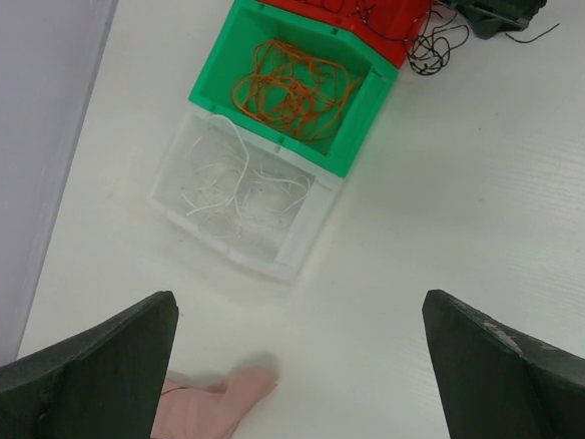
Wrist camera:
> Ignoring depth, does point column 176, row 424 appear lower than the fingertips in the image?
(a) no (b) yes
(b) yes
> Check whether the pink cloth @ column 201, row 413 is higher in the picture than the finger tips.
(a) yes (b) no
(b) no
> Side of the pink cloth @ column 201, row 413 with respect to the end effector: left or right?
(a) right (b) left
(b) left
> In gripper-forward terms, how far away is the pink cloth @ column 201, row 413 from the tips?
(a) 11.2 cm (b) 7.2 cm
(b) 7.2 cm
